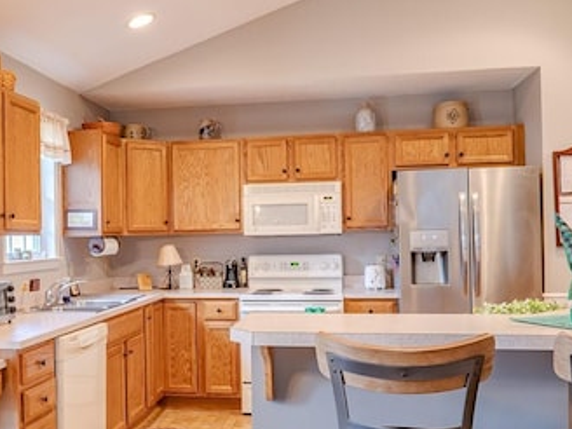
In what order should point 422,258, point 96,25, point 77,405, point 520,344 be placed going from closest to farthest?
1. point 520,344
2. point 77,405
3. point 96,25
4. point 422,258

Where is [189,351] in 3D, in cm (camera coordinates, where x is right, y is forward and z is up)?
(-75, 488, -106)

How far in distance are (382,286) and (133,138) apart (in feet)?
7.57

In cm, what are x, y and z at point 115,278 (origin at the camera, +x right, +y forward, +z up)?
(-148, 547, -55)

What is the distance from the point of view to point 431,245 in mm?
4589

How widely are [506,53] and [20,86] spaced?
3.20 metres

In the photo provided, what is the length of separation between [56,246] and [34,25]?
5.38 ft

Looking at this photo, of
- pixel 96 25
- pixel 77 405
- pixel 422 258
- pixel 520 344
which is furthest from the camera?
pixel 422 258

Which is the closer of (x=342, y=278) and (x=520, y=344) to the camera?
(x=520, y=344)

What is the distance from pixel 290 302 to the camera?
190 inches

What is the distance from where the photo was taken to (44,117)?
4.13 metres

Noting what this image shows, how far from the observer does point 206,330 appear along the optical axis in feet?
16.0

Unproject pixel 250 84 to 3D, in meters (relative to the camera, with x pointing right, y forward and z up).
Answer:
(-0.28, 4.83, 0.96)

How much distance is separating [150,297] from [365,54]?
91.1 inches

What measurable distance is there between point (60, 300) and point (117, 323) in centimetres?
49

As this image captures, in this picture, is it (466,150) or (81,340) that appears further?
(466,150)

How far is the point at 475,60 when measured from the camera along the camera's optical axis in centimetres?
460

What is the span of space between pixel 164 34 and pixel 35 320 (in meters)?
2.16

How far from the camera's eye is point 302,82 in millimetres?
4826

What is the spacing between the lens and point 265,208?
17.0 feet

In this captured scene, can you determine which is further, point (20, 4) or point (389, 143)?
point (389, 143)

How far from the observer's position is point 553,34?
460 centimetres

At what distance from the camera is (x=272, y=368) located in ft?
7.00
